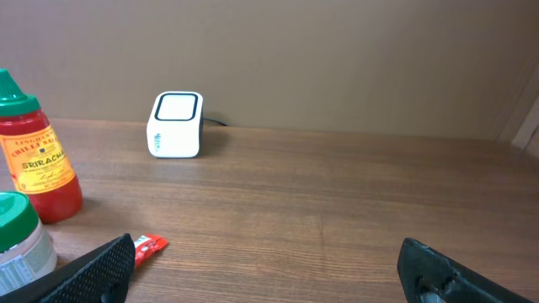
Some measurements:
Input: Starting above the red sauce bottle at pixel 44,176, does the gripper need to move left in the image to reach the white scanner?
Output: no
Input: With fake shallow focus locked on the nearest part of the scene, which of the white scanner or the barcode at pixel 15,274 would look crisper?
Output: the barcode
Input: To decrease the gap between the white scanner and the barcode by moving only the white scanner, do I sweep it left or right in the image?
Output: left
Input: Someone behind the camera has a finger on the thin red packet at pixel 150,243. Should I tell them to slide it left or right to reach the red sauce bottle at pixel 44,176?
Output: left
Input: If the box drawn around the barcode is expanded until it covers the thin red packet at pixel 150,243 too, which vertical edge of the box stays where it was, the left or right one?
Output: left
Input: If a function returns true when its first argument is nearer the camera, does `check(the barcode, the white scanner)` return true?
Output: yes
